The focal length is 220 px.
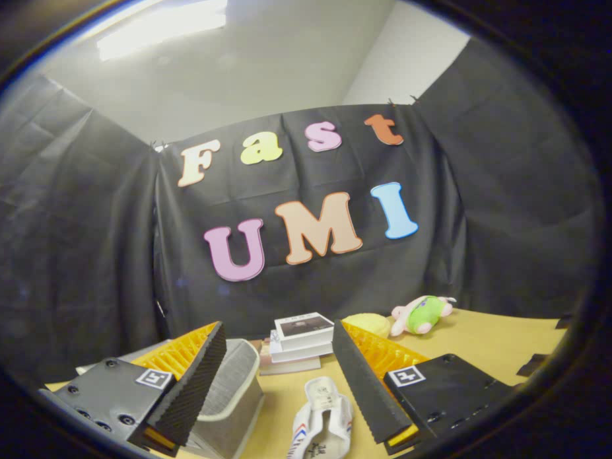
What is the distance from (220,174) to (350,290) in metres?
0.996

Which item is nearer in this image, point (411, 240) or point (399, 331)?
point (399, 331)

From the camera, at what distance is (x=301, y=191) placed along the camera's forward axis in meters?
1.093

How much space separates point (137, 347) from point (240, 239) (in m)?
0.844

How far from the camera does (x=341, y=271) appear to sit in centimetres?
100.2

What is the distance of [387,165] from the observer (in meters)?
1.138

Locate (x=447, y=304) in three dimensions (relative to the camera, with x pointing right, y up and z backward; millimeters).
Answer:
(444, -252, -523)

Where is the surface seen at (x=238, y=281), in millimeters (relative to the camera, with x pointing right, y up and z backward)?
(-325, -288, -979)

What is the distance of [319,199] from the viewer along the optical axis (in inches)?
42.65

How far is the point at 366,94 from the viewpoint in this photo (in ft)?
5.281

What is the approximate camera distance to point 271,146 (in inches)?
45.78

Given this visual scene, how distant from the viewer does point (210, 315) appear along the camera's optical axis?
0.925 meters

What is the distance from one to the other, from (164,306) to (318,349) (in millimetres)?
891

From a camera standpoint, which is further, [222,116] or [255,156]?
[222,116]

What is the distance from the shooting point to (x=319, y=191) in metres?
1.095

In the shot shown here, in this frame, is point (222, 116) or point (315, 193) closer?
point (315, 193)

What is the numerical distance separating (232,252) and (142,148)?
1.094m

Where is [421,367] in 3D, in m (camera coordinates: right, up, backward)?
(0.052, -0.065, -0.063)

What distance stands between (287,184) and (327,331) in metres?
0.837

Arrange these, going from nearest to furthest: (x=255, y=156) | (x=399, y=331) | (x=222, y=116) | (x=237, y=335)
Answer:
1. (x=399, y=331)
2. (x=237, y=335)
3. (x=255, y=156)
4. (x=222, y=116)

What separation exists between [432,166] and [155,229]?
1663 mm

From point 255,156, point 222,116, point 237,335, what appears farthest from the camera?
point 222,116

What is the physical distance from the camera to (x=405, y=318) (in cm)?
57.9
